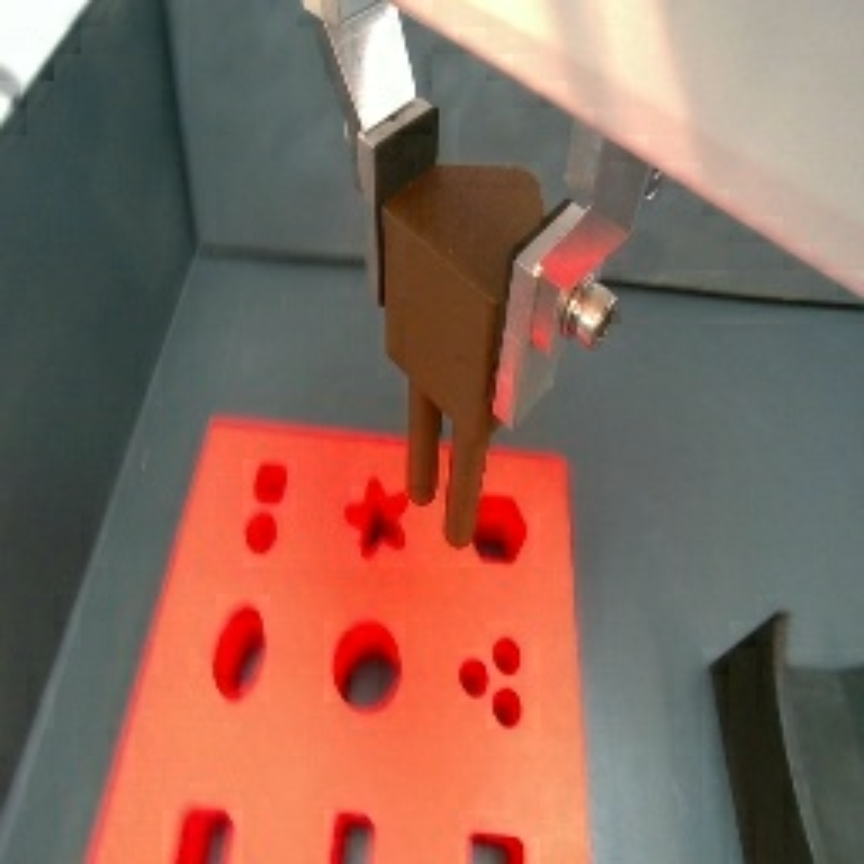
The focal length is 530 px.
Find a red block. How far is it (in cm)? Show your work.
Location: (302, 565)
Edges: (150, 642), (575, 642)
Size in the image = 575 - 150 = 425 px
Real size ≈ 22.8 cm
Depth = focal length · real size / size in the image = 530 · 22.8 / 425 = 28.4 cm
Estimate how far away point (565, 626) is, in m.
0.29
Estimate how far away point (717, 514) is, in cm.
37.4
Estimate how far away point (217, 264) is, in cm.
47.0
